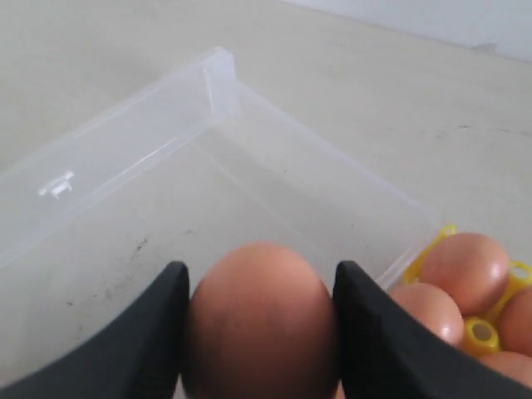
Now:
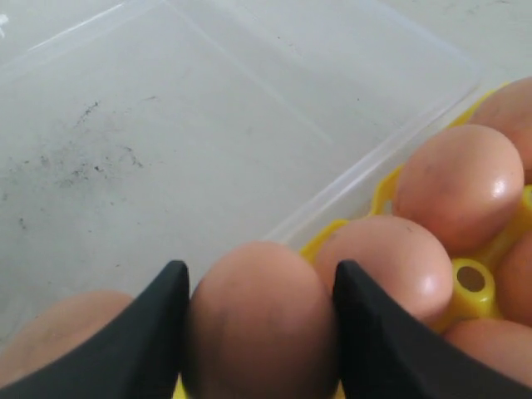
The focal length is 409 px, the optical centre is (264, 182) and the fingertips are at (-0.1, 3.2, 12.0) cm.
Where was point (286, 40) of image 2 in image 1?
[291, 173]
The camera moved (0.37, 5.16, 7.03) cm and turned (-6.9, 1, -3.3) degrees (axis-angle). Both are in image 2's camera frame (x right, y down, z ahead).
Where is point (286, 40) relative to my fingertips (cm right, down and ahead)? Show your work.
Match in image 1: (291, 173)
Lens distortion: small
Corrected for the turn = (291, 173) rotated by (6.9, -1, 3.3) degrees = (286, 125)
Shift in y = 125 - 40 = 85 px
Pixels from centre = 125 - 182 = -57 px
Depth = (focal length * move down - pixels from centre * move ahead) / shift = (409 * 5.16 - (-57) * 7.03) / 85 = (2110.44 - (-400.71)) / 85 = 2511.15 / 85 = 29.5 cm
Right of the camera = (x - centre x) * depth / focal length = (286 - 264) * 29.5 / 409 = 1.6 cm
Down from the camera = (y - centre y) * depth / focal length = (40 - 182) * 29.5 / 409 = -10.2 cm
From the fingertips = (right, down, depth) - fingertips = (1.6, -10.2, 29.5) - (-0.1, 3.2, 12.0) = (1.7, -13.4, 17.5) cm
Between the fingers? no
